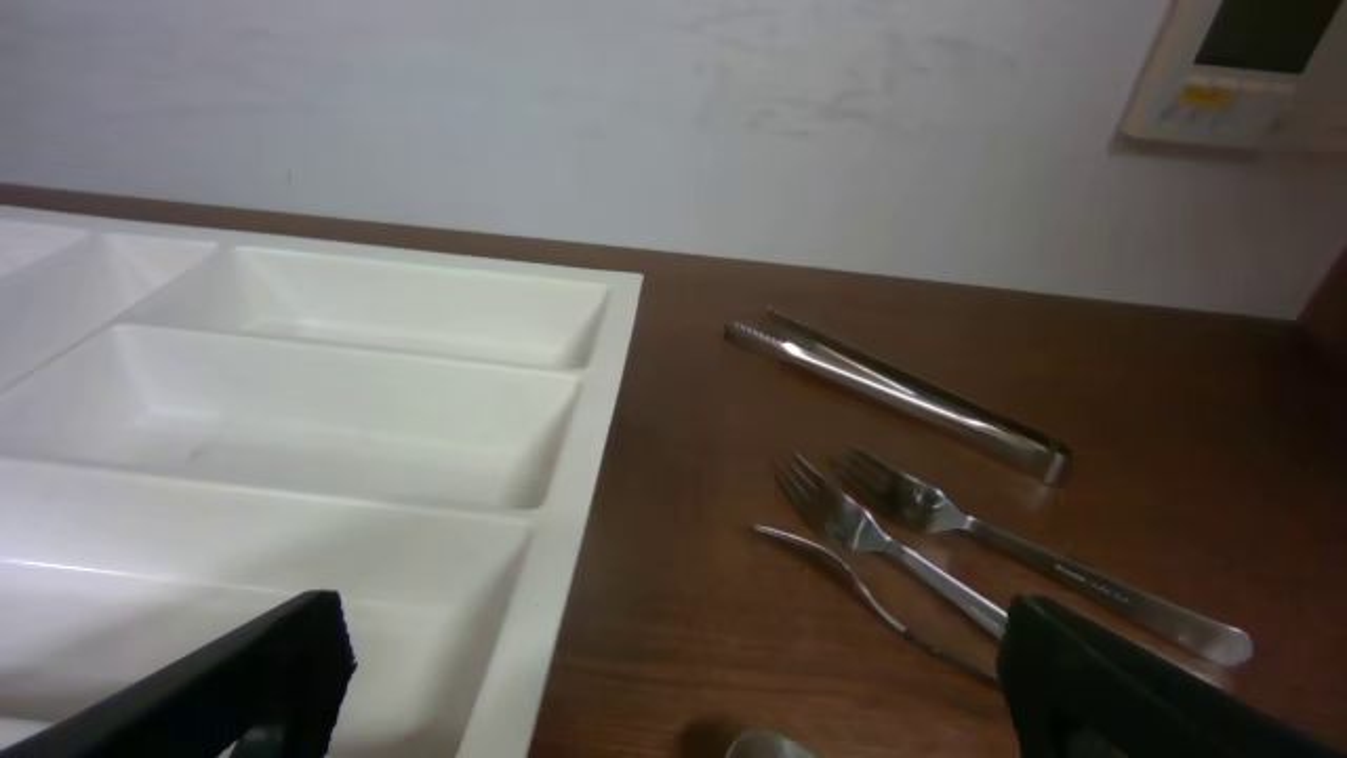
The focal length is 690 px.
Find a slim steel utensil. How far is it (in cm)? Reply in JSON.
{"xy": [788, 340], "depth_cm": 47.7}
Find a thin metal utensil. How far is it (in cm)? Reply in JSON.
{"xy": [807, 546], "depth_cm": 32.3}
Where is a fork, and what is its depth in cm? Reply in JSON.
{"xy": [910, 502], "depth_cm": 34.4}
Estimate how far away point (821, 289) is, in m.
0.578
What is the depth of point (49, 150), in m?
0.590
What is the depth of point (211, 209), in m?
0.604
